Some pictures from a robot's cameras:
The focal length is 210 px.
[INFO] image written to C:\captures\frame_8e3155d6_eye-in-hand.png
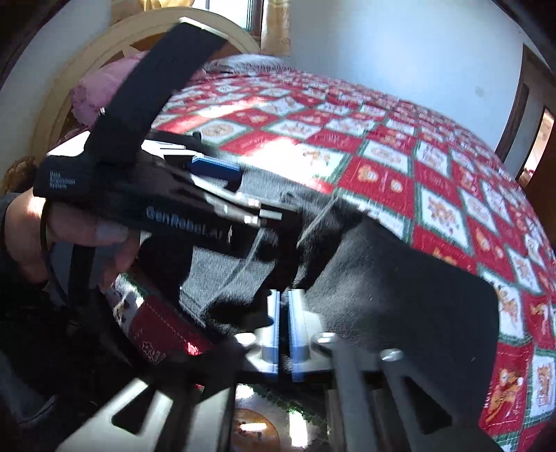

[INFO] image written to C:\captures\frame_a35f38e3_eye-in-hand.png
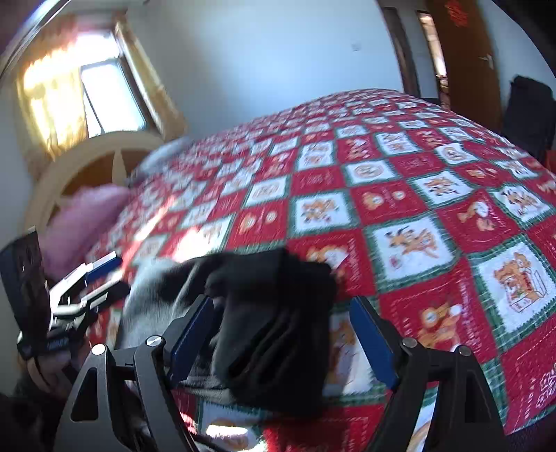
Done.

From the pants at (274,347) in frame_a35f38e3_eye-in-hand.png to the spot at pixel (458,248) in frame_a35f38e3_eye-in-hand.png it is 0.191 m.
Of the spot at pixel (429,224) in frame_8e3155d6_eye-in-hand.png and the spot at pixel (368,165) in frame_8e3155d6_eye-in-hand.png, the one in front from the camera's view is the spot at pixel (429,224) in frame_8e3155d6_eye-in-hand.png.
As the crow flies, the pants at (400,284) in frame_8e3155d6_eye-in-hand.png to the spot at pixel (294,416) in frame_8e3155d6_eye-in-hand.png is 0.111 m.
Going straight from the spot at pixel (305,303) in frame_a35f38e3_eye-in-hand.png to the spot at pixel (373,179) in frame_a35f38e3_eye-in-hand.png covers 0.246 m.
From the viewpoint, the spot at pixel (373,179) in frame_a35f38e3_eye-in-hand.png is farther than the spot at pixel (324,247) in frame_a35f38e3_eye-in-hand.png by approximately 0.069 m.
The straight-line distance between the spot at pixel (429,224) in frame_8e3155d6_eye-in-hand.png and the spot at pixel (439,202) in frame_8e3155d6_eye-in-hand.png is 0.067 m.
